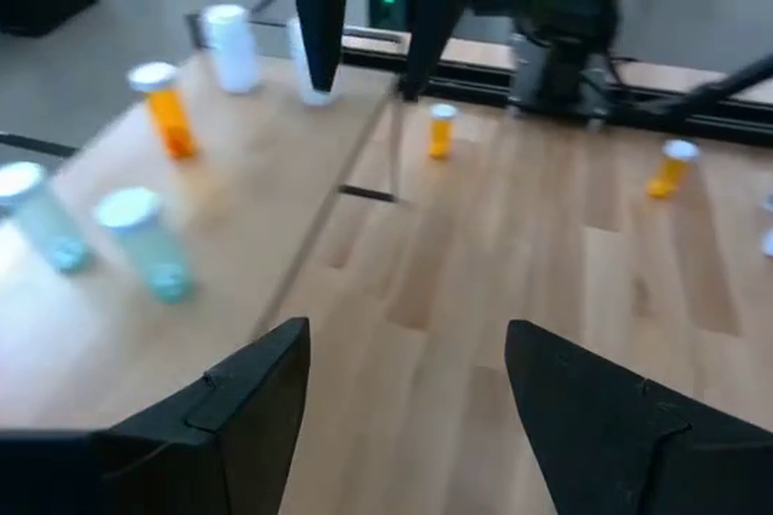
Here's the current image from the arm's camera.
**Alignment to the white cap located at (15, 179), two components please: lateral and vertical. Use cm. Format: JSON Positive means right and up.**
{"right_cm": -19.0, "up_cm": 1.6}

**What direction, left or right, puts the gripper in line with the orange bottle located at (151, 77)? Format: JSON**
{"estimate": "left"}

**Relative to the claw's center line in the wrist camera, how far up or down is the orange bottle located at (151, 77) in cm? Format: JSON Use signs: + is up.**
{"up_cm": 6.5}

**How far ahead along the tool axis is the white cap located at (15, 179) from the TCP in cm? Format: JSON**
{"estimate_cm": 13.1}

